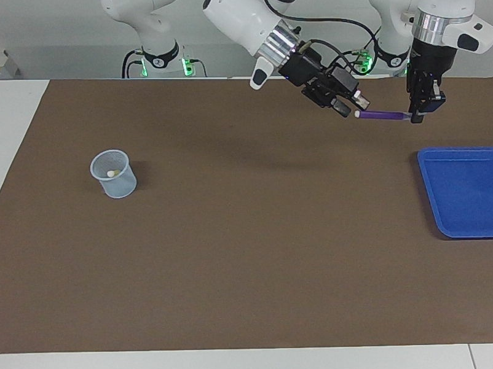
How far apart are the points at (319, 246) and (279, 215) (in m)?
0.127
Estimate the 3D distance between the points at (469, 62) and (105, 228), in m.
1.969
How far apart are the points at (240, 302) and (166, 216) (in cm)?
28.6
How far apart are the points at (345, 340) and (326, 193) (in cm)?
35.3
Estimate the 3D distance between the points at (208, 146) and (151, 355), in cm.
53.3
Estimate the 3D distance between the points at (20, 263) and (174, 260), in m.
0.354
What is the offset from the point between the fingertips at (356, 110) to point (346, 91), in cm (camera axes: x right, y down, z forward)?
-3.2, -2.7, -6.6
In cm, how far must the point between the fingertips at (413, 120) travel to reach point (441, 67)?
14.4
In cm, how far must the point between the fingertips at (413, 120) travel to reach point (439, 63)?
15.1
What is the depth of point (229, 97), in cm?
119.0
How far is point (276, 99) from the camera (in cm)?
119.7
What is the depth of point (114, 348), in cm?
77.9
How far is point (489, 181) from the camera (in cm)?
102.7
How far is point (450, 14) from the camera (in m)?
0.575
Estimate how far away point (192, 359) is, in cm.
77.1
